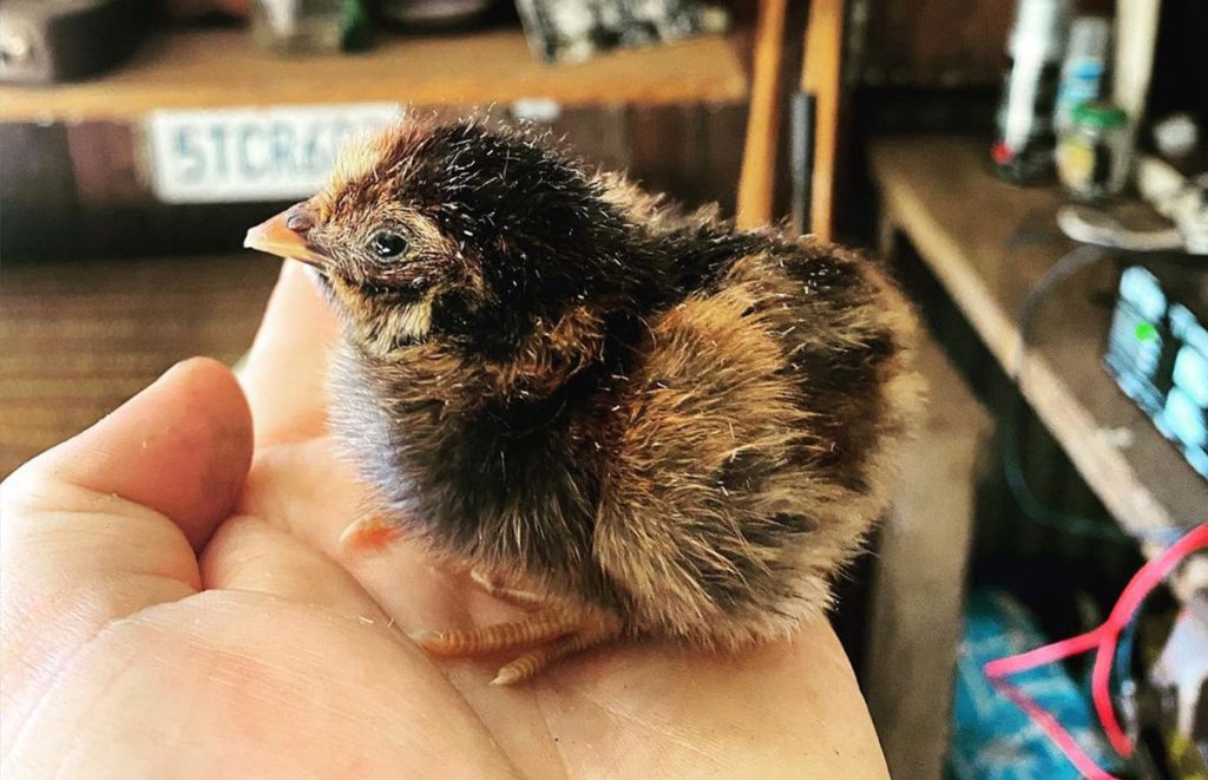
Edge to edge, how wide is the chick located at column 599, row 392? 5.7 centimetres
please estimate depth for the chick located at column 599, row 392 19.2 centimetres
